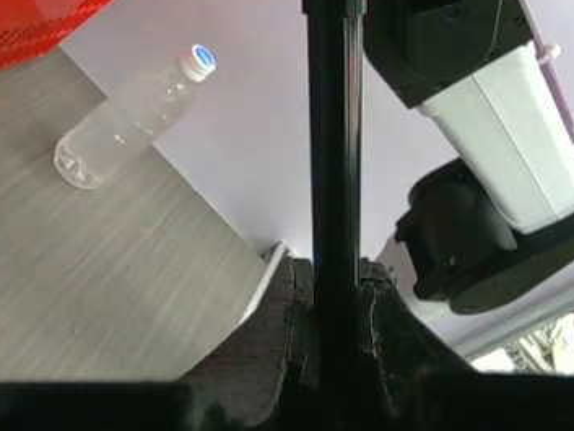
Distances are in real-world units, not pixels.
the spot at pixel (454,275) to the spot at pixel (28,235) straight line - 16.6 inches.
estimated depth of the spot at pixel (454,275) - 16.6 inches.
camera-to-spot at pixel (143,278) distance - 28.3 inches.
